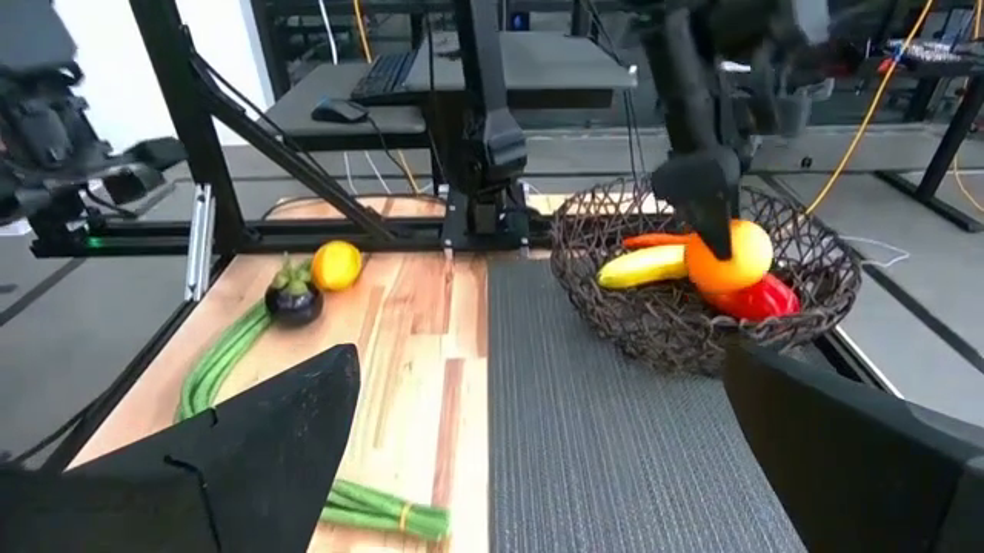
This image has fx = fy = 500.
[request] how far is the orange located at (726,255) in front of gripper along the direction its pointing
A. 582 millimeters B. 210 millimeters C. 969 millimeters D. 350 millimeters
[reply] D
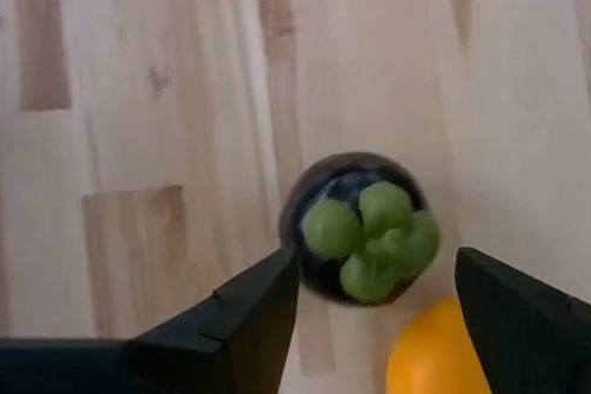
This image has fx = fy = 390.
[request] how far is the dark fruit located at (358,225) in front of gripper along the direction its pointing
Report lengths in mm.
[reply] 17 millimeters
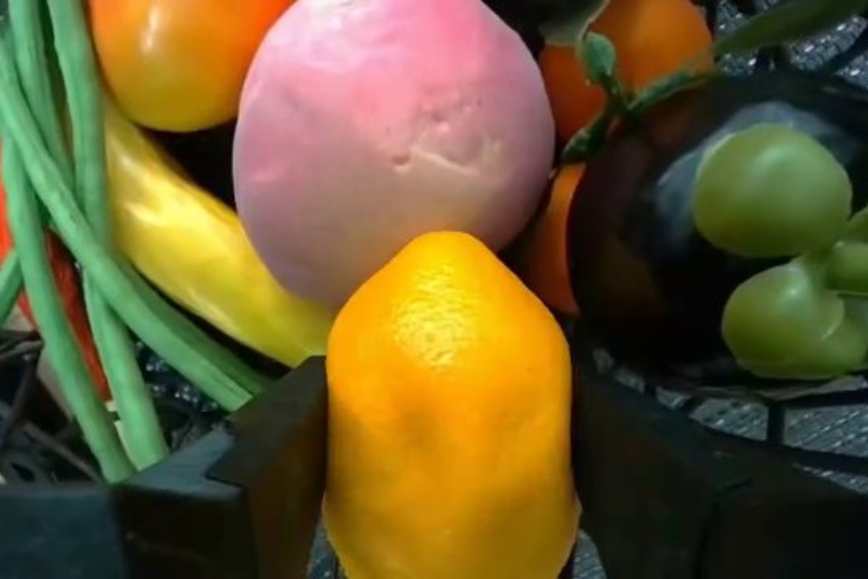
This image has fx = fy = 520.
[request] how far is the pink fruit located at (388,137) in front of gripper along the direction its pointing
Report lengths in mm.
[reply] 16 millimeters
